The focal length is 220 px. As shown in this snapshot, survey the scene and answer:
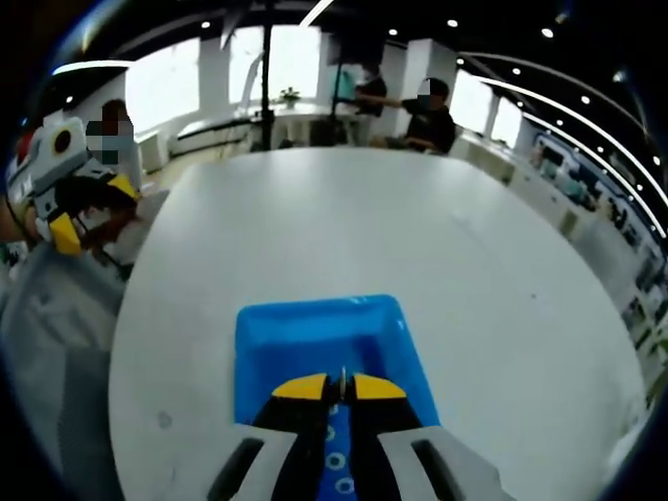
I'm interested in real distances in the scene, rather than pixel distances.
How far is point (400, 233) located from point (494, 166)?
294.8 cm

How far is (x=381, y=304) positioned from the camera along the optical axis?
0.18 m

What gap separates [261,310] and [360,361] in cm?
9.8

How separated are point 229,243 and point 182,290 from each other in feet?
0.32

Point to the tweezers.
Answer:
[343,379]

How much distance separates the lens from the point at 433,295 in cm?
25.6

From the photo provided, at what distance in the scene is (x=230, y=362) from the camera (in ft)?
0.57

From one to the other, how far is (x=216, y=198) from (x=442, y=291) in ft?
1.40

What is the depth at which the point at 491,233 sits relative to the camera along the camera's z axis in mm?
393

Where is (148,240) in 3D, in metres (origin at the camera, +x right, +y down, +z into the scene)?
(-0.325, -0.047, 0.279)

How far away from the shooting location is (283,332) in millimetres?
179

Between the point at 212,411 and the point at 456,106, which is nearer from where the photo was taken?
the point at 212,411

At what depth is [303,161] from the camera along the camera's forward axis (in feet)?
1.81

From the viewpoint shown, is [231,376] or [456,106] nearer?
[231,376]

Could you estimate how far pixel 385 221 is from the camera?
0.36 metres

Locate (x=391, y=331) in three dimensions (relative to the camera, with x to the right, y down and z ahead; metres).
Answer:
(0.045, 0.052, 0.172)

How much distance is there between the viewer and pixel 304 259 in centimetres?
28.0

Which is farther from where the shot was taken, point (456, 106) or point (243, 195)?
point (456, 106)
